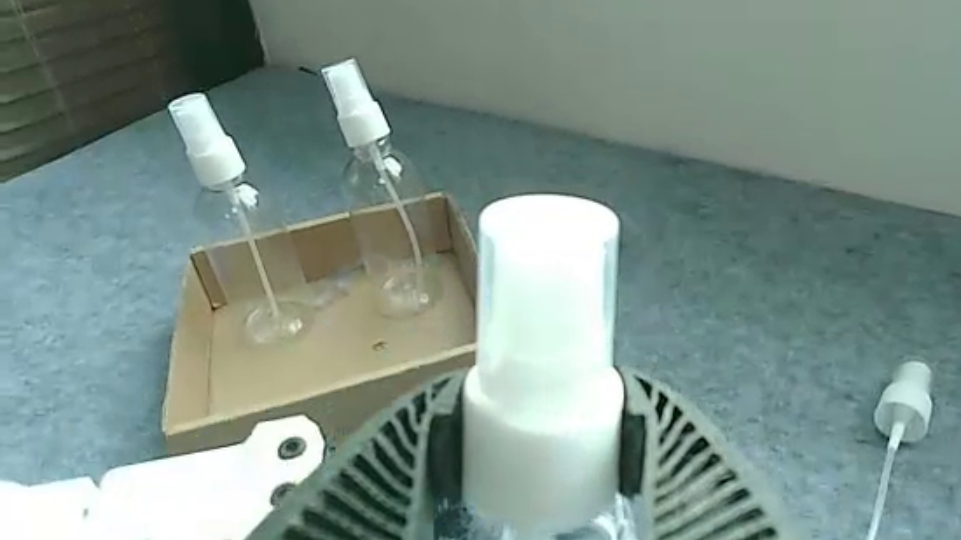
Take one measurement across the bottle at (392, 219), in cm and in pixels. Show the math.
Physical span ≈ 14.7 cm
Opposite edges: (349, 60), (419, 314)
Span in pixels = √((419 - 349)² + (314 - 60)²) = 263 px
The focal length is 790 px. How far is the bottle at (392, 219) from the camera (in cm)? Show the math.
Distance from the camera = focal length × physical span / span in pixels = 790 × 14.7 / 263 = 44.2 cm
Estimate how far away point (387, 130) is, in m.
0.398
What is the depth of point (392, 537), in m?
0.090
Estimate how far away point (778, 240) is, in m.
0.489
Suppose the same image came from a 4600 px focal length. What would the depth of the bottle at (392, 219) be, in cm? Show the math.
Distance from the camera = focal length × physical span / span in pixels = 4600 × 14.7 / 263 = 257.1 cm
